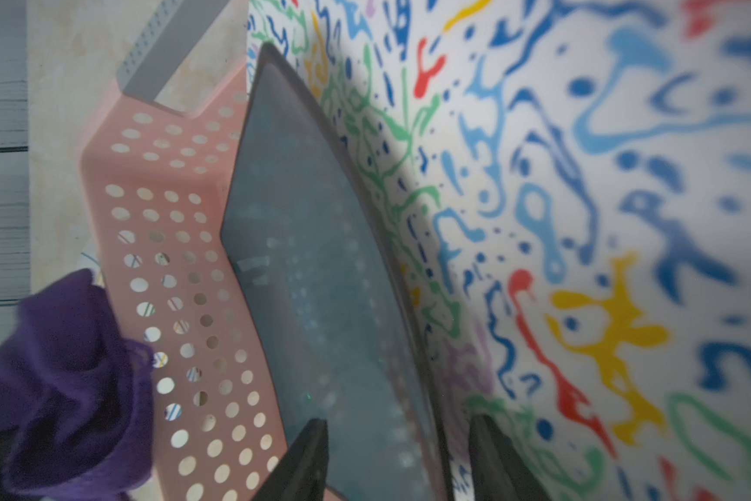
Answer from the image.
Exercise: find the lateral displacement from the fingertips to the cloth seen at (65, 376).
[A] right by 6 inches
[B] left by 6 inches
B

